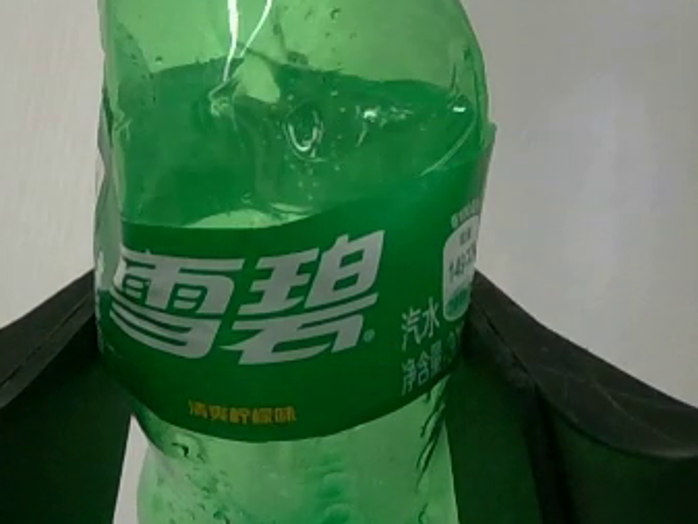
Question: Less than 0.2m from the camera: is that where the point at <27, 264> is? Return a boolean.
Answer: false

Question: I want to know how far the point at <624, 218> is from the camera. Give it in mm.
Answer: 343mm.

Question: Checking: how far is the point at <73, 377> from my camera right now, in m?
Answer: I'd estimate 0.091m.

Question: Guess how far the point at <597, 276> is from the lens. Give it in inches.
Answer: About 13.4in.

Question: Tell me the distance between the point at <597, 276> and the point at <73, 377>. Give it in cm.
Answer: ~28.2cm

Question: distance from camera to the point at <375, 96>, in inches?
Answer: Looks like 3.8in.

